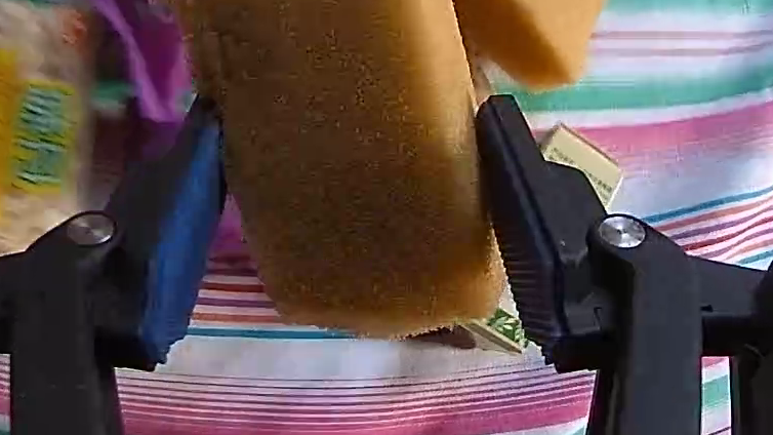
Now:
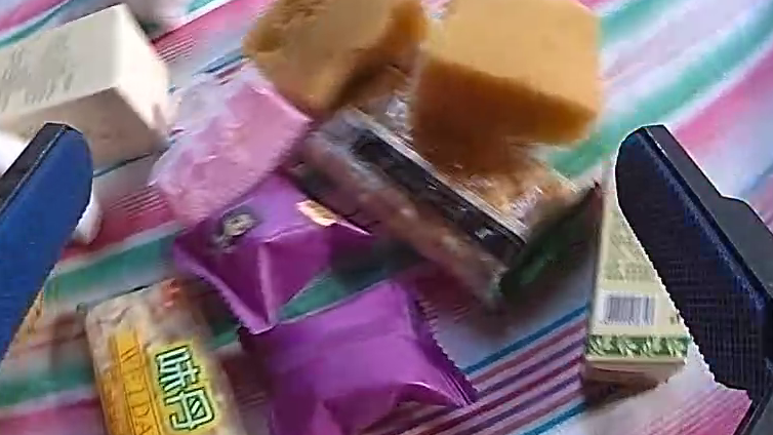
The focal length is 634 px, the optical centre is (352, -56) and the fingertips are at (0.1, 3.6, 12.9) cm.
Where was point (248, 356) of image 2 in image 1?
[129, 132]
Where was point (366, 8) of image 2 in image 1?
out of view
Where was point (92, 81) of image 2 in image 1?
out of view
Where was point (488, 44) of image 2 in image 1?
out of view
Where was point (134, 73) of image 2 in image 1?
out of view
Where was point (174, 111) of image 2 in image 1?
out of view
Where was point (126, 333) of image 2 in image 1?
[6, 48]
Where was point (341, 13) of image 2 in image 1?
out of view
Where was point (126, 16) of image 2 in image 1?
out of view
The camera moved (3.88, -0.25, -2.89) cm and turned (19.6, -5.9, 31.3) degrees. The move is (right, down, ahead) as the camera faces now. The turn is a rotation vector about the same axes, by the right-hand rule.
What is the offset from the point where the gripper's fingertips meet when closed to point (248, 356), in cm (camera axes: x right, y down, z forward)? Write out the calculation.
In image 1: (129, 132)
Lens distortion: too large to triangulate
Depth ≈ 20.1 cm
Right of the camera ≈ -3.9 cm
Down from the camera ≈ 15.6 cm
From the fingertips = (right, down, depth) − fingertips = (-3.9, 15.6, 20.1) − (0.1, 3.6, 12.9) = (-4.0, 12.0, 7.2) cm
Between the fingers? no
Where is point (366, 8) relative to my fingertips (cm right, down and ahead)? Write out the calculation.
In image 1: out of view, so can't triangulate
Depth ≈ 26.6 cm
Right of the camera = (x − centre x) × depth ÷ focal length = (366 − 352) × 26.6 ÷ 634 = 0.6 cm
Down from the camera = (y − centre y) × depth ÷ focal length = (8 − (-56)) × 26.6 ÷ 634 = 2.7 cm
From the fingertips = (right, down, depth) − fingertips = (0.6, 2.7, 26.6) − (0.1, 3.6, 12.9) = (0.5, -0.9, 13.7) cm
Between the fingers? no
